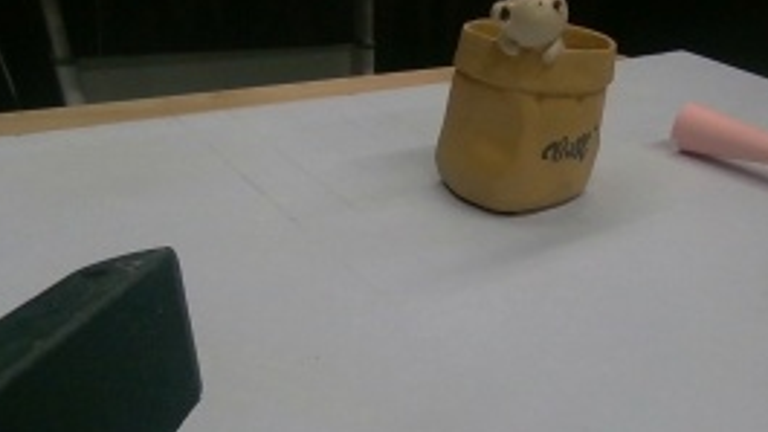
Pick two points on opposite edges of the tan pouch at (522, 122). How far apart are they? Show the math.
Physical span: about 7.3 cm
Edge pixels: (505, 211), (536, 52)
Span in the image = sqrt((536 - 505)^2 + (211 - 52)^2) = 162 px
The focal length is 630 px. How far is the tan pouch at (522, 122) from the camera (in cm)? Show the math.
Distance from the camera = focal length * physical span / span in the image = 630 * 7.3 / 162 = 28.4 cm
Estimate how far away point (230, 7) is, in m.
1.584
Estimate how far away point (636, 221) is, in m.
0.321
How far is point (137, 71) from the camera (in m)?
1.521
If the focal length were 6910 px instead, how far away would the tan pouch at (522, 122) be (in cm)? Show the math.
Distance from the camera = focal length * physical span / span in the image = 6910 * 7.3 / 162 = 311.4 cm
